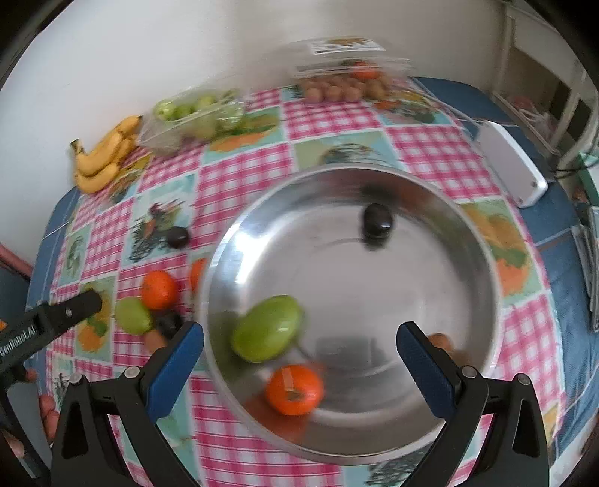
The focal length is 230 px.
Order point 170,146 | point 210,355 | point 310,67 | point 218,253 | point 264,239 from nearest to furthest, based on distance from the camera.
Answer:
point 210,355 → point 218,253 → point 264,239 → point 310,67 → point 170,146

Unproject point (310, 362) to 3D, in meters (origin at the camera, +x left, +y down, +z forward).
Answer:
(-0.009, 0.081, 0.164)

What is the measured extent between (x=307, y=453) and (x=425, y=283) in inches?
6.25

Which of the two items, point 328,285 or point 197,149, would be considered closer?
point 328,285

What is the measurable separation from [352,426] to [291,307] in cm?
10.4

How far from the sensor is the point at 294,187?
19.5 centimetres

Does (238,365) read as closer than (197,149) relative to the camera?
Yes

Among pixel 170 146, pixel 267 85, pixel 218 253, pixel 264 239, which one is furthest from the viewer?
pixel 267 85

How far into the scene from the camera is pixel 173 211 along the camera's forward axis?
257mm

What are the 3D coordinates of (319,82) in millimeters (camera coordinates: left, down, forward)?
(-31, -264, 274)

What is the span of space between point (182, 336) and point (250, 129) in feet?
1.000

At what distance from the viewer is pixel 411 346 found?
0.087m

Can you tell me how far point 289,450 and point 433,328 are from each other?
141 mm

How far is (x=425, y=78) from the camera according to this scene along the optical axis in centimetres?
31.6

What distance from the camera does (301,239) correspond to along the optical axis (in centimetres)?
20.6

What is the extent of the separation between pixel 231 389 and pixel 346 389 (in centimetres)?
8.5

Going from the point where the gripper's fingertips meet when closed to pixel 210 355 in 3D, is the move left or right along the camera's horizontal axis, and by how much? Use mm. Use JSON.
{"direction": "left", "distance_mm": 64}

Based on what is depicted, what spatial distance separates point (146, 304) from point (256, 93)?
405 millimetres

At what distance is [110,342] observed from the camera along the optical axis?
0.199 meters

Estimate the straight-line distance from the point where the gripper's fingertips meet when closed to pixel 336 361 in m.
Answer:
0.061

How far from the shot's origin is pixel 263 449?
137mm

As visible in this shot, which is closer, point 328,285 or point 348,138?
point 328,285

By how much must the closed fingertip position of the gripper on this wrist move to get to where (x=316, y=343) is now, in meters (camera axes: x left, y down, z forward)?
(-0.013, 0.030, 0.041)

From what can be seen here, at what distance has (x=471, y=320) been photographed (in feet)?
0.459

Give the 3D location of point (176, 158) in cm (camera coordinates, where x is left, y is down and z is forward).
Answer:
(19.3, -15.6, 30.4)

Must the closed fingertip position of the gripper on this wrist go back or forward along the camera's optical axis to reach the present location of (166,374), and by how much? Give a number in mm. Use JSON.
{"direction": "back", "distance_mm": 63}

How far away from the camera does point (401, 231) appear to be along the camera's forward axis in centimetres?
19.3
